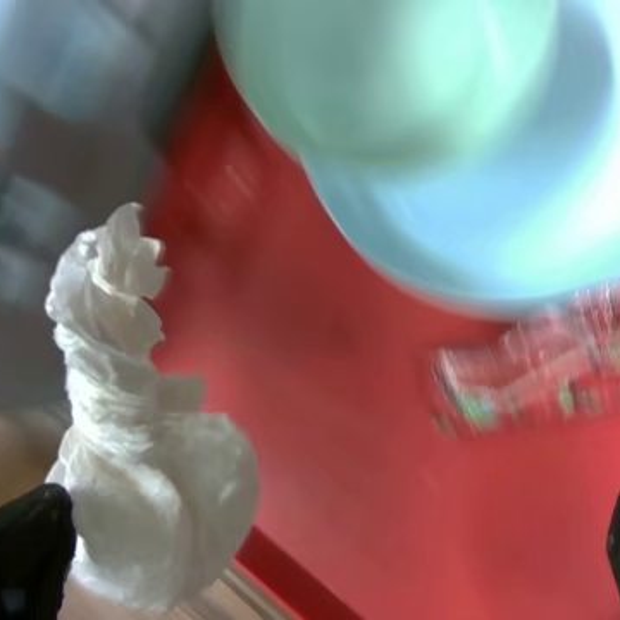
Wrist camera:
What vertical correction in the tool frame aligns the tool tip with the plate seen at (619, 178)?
Offset is 2.7 centimeters up.

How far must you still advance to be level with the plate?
Estimated 14.8 centimeters.

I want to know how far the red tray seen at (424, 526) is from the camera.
Looks like 24.6 centimeters.

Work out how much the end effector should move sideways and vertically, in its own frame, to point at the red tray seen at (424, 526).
Go 3.6 centimeters right and 11.8 centimeters down.

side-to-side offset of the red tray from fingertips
For the red tray: 3.6 centimeters right.

